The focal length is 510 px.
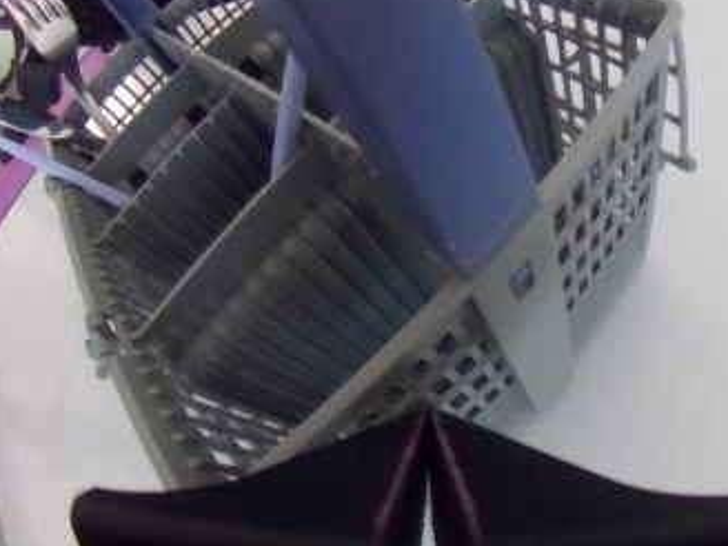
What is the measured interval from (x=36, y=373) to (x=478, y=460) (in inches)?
15.36

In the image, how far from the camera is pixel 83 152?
20.7 cm

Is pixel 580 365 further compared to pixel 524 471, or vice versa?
pixel 580 365

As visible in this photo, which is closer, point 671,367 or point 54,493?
point 671,367

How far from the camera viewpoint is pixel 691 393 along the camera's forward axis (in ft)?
0.492

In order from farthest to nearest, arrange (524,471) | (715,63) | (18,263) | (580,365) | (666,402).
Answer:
(18,263)
(715,63)
(580,365)
(666,402)
(524,471)

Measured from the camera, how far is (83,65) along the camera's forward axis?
2.122 ft

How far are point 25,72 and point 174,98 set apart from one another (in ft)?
0.295

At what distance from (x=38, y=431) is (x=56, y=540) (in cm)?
8.5

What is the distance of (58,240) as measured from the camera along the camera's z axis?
0.405 meters

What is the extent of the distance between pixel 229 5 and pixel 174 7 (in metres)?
0.027

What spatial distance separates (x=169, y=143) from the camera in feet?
0.619

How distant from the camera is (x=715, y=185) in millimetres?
179

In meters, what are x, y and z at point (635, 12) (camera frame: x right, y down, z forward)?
(0.067, -0.068, 0.103)

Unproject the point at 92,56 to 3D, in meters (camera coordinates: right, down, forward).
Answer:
(-0.427, -0.328, 0.643)

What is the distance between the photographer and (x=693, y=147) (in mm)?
191

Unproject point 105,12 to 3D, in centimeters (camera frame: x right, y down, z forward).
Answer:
(-13.2, -12.7, 20.2)

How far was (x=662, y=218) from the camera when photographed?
184 mm

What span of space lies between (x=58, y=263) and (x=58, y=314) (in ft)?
0.195

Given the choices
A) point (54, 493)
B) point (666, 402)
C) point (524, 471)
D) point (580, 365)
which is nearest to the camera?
point (524, 471)

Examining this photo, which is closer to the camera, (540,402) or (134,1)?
(540,402)

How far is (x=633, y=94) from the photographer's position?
98mm

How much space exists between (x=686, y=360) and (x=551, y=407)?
0.179 ft
